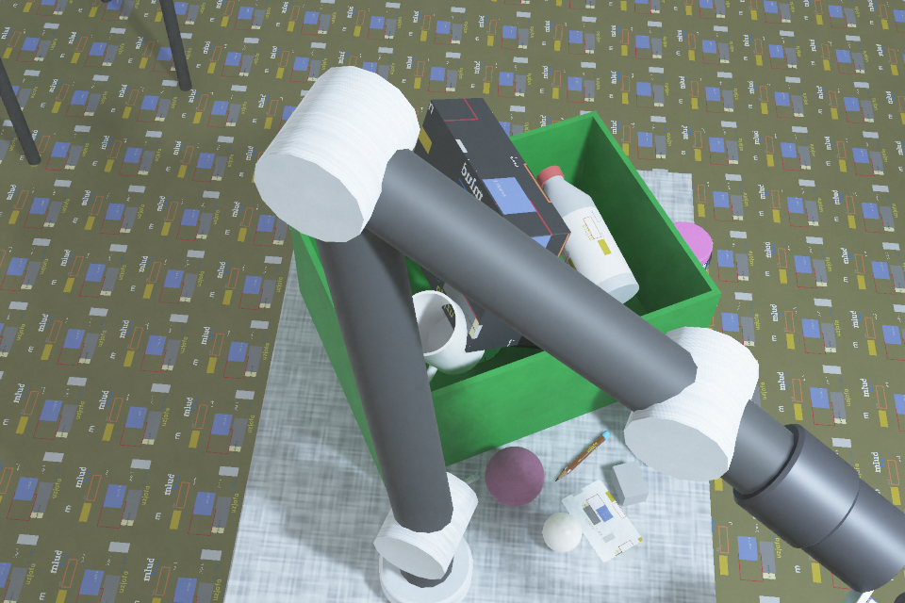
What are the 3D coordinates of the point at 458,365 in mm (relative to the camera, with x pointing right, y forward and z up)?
(7, 1255, -70)

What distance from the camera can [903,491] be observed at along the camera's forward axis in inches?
82.12

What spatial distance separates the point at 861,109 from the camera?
8.680ft

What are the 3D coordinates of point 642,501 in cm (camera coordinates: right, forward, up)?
(21.5, 129.0, -22.7)

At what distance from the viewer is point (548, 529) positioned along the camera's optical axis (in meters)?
1.232

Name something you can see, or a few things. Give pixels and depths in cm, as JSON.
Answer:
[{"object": "ball", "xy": [514, 476], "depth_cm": 123.5}, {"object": "card", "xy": [601, 520], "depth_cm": 127.6}]

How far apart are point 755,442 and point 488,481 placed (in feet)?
1.625

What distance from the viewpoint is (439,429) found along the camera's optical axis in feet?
4.030

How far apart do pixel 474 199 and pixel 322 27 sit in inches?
83.83

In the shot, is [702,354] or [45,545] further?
[45,545]

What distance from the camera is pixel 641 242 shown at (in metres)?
1.386

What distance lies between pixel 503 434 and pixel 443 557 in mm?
249

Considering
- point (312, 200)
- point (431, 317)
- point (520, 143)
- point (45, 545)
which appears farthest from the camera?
point (45, 545)

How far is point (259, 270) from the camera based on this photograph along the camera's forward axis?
7.663ft

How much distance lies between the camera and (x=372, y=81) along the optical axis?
0.710 meters

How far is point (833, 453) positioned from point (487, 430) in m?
0.516

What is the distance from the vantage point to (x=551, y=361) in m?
1.211

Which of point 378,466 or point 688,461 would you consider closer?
point 688,461
